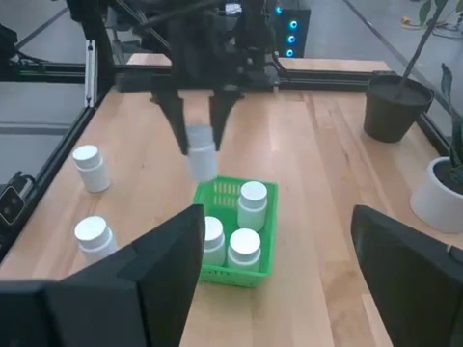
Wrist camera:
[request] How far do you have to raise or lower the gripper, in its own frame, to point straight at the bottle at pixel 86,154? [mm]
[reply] Down by 85 mm
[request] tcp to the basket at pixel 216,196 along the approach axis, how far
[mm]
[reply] About 348 mm
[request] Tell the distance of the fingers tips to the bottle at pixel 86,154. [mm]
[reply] About 444 mm
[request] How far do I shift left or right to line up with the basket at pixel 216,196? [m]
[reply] Left by 0.059 m
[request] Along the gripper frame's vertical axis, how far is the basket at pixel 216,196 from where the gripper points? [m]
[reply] Down by 0.150 m
